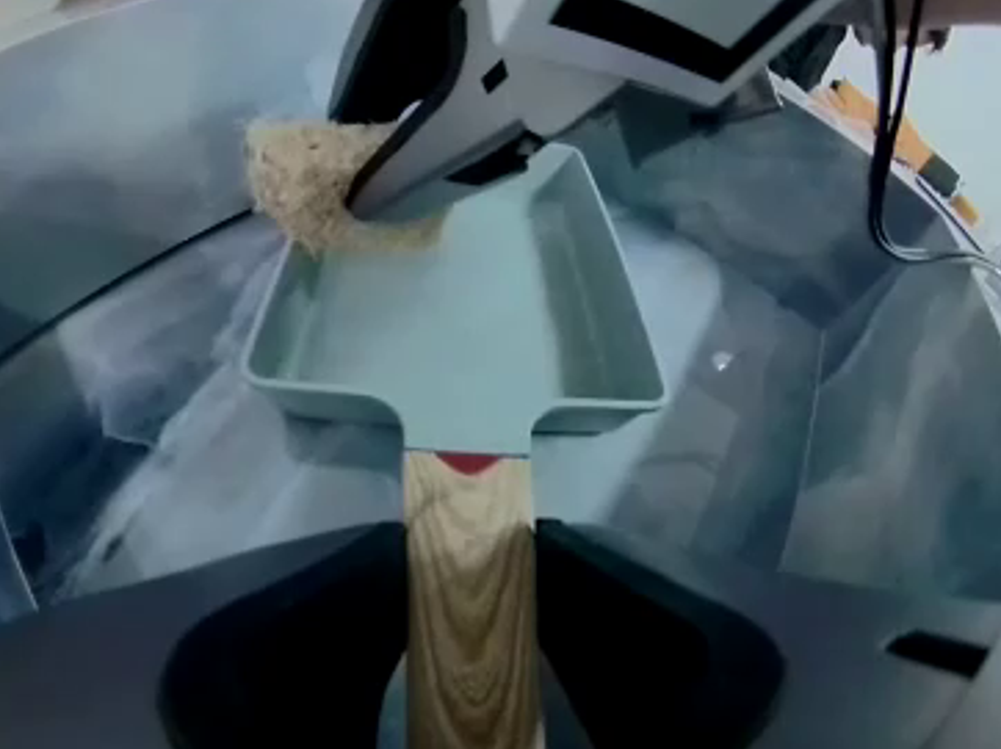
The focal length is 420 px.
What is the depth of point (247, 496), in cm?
14.2
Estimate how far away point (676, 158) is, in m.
0.262
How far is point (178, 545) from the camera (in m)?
0.125
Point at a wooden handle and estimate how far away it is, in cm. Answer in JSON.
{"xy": [471, 659], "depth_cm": 8.5}
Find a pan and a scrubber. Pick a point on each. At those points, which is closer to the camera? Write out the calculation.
Pan: at (446, 327), depth: about 20.7 cm
Scrubber: at (305, 178), depth: about 15.3 cm
Compare the depths: 15.3 < 20.7
Closer: scrubber
